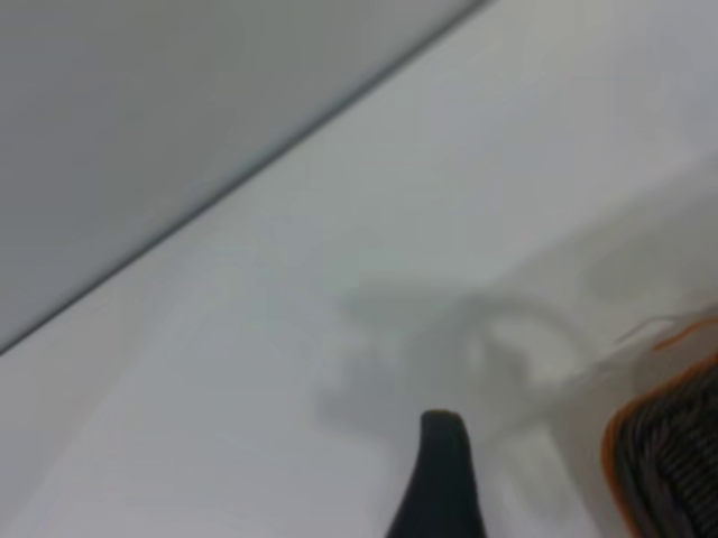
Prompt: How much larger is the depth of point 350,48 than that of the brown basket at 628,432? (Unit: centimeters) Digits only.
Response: 7.4

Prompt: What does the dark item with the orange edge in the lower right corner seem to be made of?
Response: It seems to be made of dark woven strands with an orange trim.

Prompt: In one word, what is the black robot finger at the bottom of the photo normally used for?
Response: Gripping

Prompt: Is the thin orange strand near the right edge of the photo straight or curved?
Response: Curved

